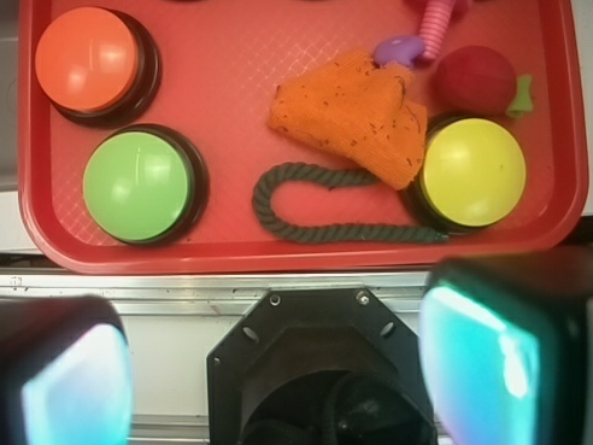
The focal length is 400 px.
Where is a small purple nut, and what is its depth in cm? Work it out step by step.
Location: (395, 48)
Endpoints: (374, 51), (422, 51)
Span in pixels = 422 − 374 = 48 px
True span ≈ 3.2 cm
Depth = focal length × true span ÷ span in pixels = 400 × 3.2 ÷ 48 = 26.7 cm
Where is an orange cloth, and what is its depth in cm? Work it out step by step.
Location: (348, 116)
Endpoints: (295, 77), (426, 141)
Span in pixels = √((426 − 295)² + (141 − 77)²) = 146 px
True span ≈ 9.8 cm
Depth = focal length × true span ÷ span in pixels = 400 × 9.8 ÷ 146 = 26.8 cm
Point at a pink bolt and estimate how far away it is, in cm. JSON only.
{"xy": [438, 7], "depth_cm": 27.2}
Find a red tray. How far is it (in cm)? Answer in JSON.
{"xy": [232, 214], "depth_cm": 28.8}
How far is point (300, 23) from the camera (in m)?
0.29
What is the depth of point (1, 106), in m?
0.29
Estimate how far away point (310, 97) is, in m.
0.26
